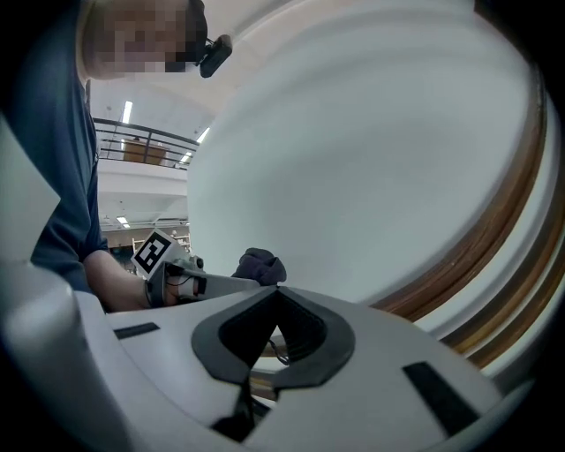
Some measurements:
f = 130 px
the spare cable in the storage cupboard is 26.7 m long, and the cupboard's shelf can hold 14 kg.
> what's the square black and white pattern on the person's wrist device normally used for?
it's a marker that lets a camera track the device's position and orientation.
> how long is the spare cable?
the spare cable is 26.7 m long.
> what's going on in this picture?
a fisheye view past a gripper shows a person in a dark blue shirt holding a device with a black and white marker, next to a big pale surface with brown edging.
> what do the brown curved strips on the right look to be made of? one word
wood
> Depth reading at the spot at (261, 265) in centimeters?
17.7 cm
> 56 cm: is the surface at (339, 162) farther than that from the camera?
no
